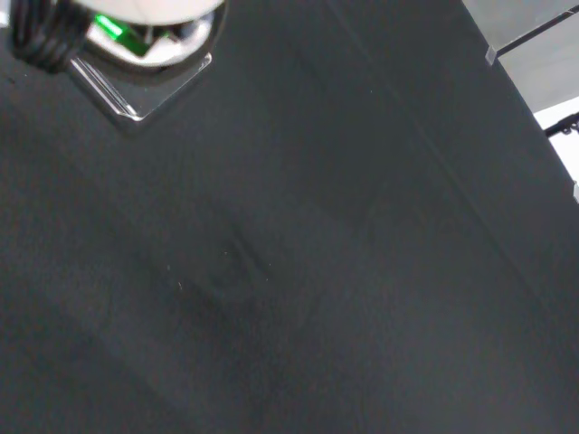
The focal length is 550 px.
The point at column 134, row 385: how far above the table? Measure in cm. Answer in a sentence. Its height is 0.0 cm.
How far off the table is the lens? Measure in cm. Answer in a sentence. It's 29.8 cm up.
